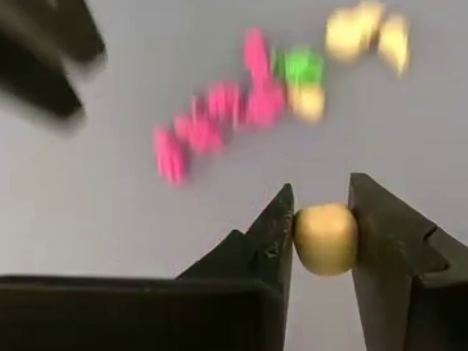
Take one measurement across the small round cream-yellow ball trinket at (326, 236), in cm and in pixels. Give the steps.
True size ≈ 1.6 cm
Edge pixels: (326, 204), (326, 275)
Size in the image = 275 - 204 = 71 px
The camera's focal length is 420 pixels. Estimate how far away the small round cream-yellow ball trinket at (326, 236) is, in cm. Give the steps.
Distance from the camera = focal length × true size / size in the image = 420 × 1.6 / 71 = 9.5 cm
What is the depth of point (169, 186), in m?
0.281
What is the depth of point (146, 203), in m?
0.285
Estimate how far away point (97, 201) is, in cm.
30.2
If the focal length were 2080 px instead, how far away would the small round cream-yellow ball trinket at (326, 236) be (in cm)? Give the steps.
Distance from the camera = focal length × true size / size in the image = 2080 × 1.6 / 71 = 46.9 cm
